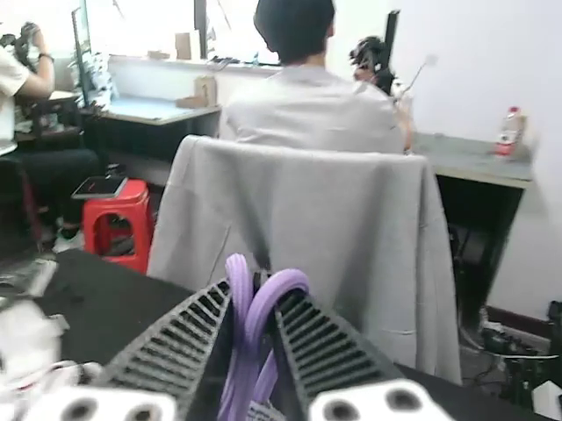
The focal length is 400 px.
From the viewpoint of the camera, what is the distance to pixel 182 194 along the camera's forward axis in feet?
2.62

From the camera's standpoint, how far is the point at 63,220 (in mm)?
2080

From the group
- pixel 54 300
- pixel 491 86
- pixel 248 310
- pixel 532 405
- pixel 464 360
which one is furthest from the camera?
pixel 491 86

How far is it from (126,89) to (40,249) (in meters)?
1.73

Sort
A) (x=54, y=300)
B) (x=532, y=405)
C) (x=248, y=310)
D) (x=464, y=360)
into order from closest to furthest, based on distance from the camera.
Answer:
(x=248, y=310) < (x=54, y=300) < (x=532, y=405) < (x=464, y=360)

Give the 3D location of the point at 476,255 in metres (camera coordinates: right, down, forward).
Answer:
(0.926, 0.230, 1.837)

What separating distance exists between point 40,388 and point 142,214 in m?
1.49

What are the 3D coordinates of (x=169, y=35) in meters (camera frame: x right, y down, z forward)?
(-0.794, -1.278, 2.974)

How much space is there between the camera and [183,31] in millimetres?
2884

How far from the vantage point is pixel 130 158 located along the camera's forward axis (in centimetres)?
299.6

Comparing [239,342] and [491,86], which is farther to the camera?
[491,86]

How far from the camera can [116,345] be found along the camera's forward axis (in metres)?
0.57

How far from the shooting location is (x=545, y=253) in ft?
5.18

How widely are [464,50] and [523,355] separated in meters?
1.35

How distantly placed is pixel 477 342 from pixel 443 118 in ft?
3.55

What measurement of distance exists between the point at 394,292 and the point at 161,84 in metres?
2.85

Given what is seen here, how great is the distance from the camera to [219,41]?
9.197 feet

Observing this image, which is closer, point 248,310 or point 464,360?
point 248,310

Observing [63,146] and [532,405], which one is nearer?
[532,405]

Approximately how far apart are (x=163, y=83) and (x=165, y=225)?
2568 millimetres

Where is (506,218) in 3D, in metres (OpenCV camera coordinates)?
(0.990, 0.055, 1.708)

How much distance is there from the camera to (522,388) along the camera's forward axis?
1267 millimetres

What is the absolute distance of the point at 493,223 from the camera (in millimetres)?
1752
